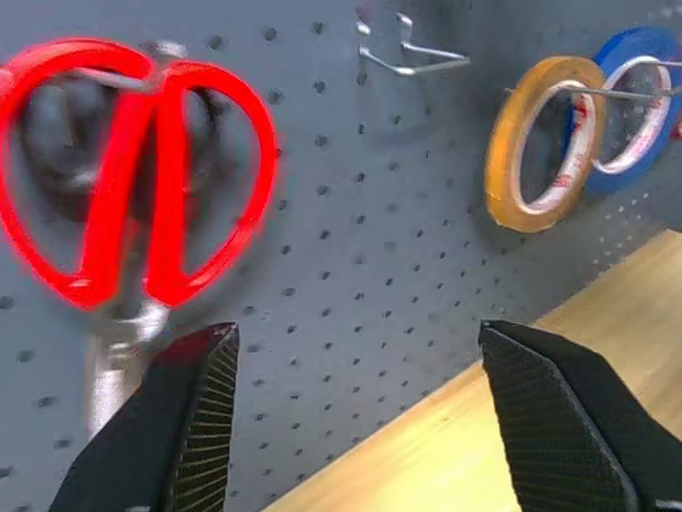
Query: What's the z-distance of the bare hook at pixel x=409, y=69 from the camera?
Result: 0.251 m
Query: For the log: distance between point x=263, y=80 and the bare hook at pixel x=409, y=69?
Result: 0.075 m
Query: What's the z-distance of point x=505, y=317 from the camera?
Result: 0.430 m
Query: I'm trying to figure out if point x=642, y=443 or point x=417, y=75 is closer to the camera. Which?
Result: Point x=642, y=443
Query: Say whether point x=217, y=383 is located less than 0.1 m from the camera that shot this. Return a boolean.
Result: True
